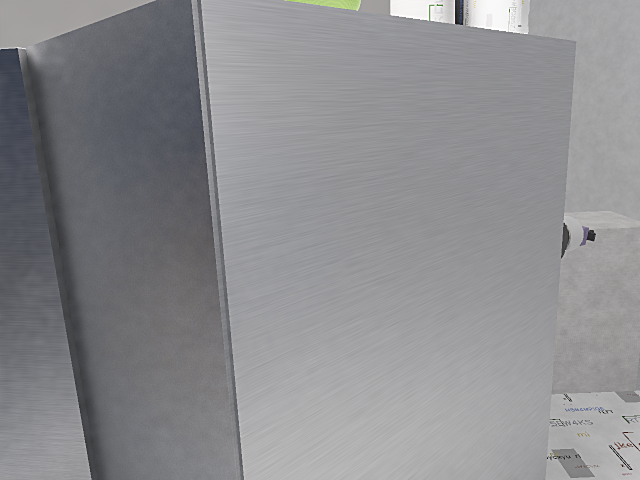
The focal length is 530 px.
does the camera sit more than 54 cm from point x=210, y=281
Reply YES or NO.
NO.
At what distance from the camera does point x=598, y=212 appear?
Approx. 249.4 cm.
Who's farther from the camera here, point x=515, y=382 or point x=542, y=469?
Point x=542, y=469.
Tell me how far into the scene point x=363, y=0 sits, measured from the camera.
Approx. 398.5 cm.
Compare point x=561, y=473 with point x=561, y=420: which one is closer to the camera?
Point x=561, y=473.
